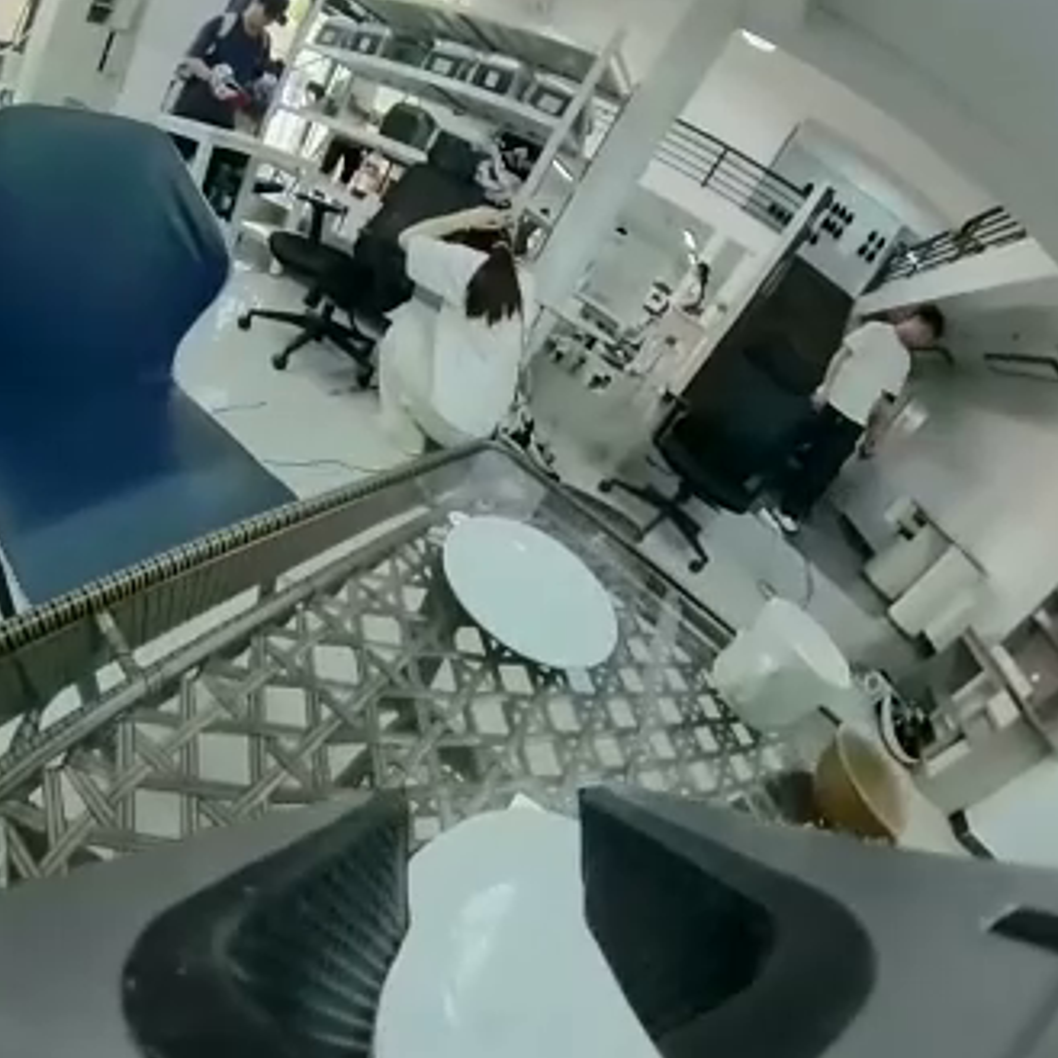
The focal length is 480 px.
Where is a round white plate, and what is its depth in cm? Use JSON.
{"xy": [519, 580], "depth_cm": 38.9}
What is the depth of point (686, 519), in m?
2.43
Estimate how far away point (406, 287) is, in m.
1.90
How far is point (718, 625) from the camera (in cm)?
52.0
